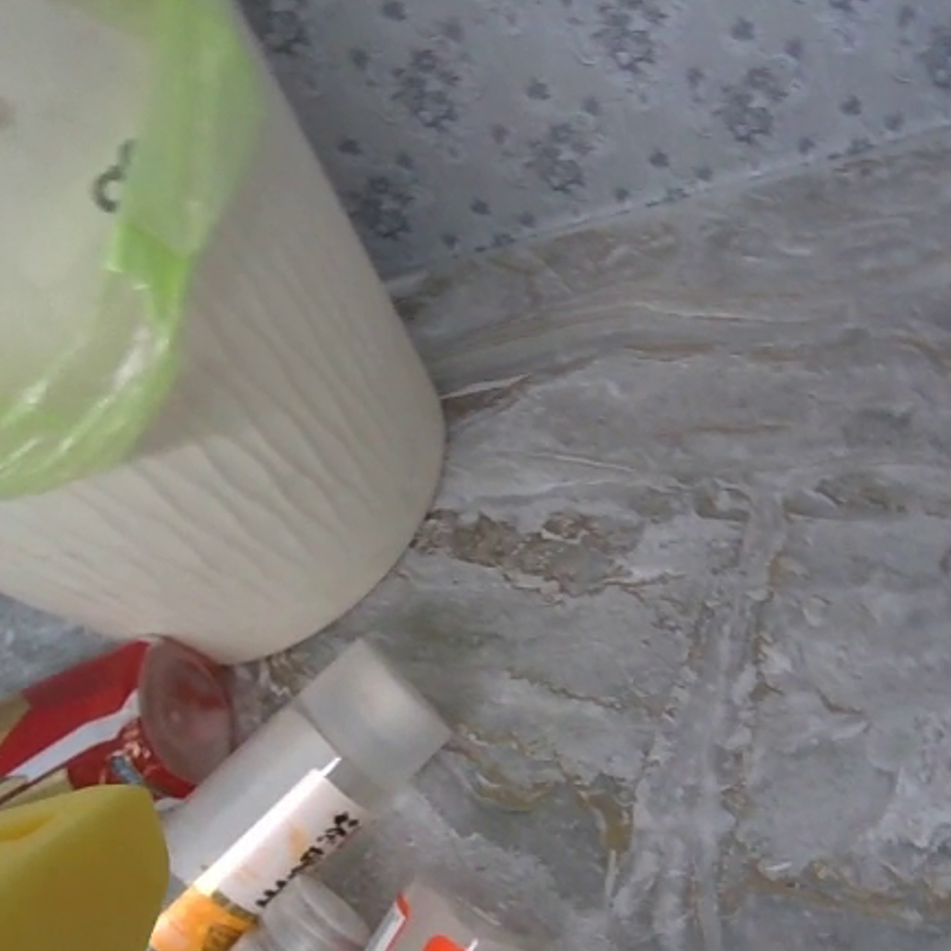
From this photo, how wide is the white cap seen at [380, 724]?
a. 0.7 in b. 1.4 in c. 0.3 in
b
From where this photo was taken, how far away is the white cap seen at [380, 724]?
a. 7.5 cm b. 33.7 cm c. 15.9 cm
b
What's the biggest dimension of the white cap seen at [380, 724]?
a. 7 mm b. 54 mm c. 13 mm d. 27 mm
b
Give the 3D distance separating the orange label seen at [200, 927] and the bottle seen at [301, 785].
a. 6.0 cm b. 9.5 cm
a
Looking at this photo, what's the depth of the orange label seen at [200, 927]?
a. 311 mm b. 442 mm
a
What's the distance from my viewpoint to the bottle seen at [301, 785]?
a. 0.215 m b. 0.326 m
b
